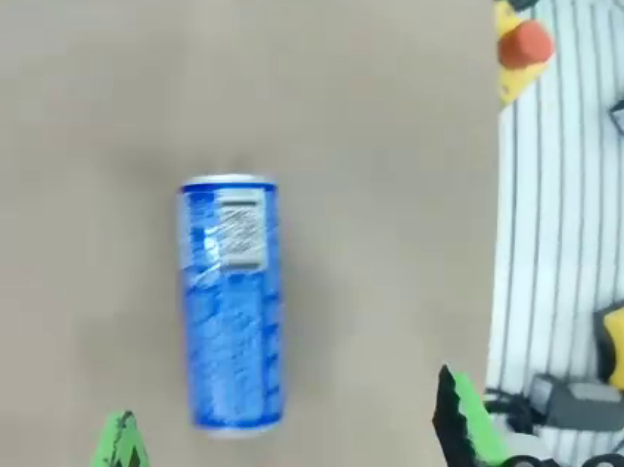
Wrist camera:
Operator: Determine the physical width of the blue can. In mm, please. Tell me briefly.
Robot: Roughly 48 mm.
Operator: Report the longest visible dimension of the blue can. In mm, please. Answer in a sentence.
Robot: My estimate is 131 mm.
Operator: Depth reading at the blue can? In mm, please. Tell me briefly.
Robot: 256 mm, roughly.
